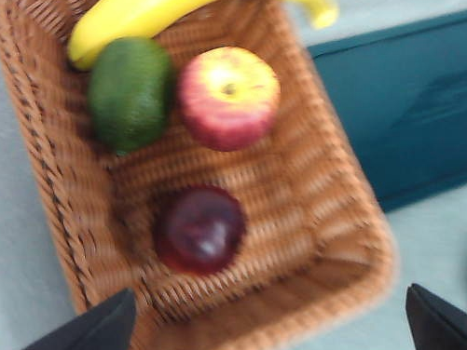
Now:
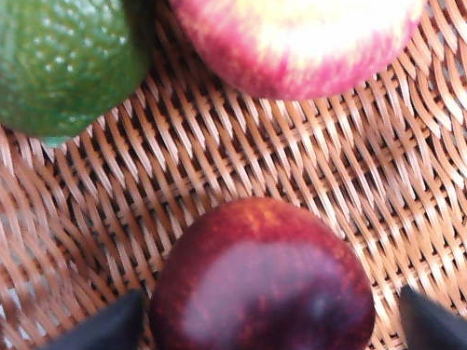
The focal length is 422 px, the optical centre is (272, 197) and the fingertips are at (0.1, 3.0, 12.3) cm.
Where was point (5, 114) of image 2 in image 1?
[108, 138]
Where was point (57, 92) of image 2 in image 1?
[132, 132]
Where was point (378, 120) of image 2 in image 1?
[266, 171]
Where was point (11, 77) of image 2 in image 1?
[117, 123]
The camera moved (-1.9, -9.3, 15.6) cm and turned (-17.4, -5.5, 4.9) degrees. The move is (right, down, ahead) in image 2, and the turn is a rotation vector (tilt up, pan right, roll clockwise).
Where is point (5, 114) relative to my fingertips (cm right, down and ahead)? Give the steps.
Same point in image 1: (108, 138)
Lens distortion: small
Without the rotation = (108, 138) rotated by (17.4, 5.5, -4.9) degrees = (131, 16)
Parallax in x = 131 - 5 = 126 px
Pixels from centre = 131 - 272 = -141 px
Depth = (focal length * move right - pixels from centre * move ahead) / parallax = (422 * (-1.9) - (-141) * 15.6) / 126 = (-801.8 - (-2199.6)) / 126 = 1397.8 / 126 = 11.1 cm
Right of the camera = (x - centre x) * depth / focal length = (5 - 272) * 11.1 / 422 = -7.0 cm
Down from the camera = (y - centre y) * depth / focal length = (114 - 197) * 11.1 / 422 = -2.2 cm
Offset = (right, down, depth) - fingertips = (-7.0, -2.2, 11.1) - (0.1, 3.0, 12.3) = (-7.1, -5.2, -1.2) cm
Between the fingers? no
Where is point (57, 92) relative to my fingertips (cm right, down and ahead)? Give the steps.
Same point in image 1: (132, 132)
Lens distortion: small
Without the rotation = (132, 132) rotated by (17.4, 5.5, -4.9) degrees = (154, 6)
Parallax in x = 154 - 57 = 97 px
Pixels from centre = 154 - 272 = -118 px
Depth = (focal length * move right - pixels from centre * move ahead) / parallax = (422 * (-1.9) - (-118) * 15.6) / 97 = (-801.8 - (-1840.8)) / 97 = 1039 / 97 = 10.7 cm
Right of the camera = (x - centre x) * depth / focal length = (57 - 272) * 10.7 / 422 = -5.5 cm
Down from the camera = (y - centre y) * depth / focal length = (92 - 197) * 10.7 / 422 = -2.7 cm
Offset = (right, down, depth) - fingertips = (-5.5, -2.7, 10.7) - (0.1, 3.0, 12.3) = (-5.6, -5.7, -1.6) cm
Between the fingers? no
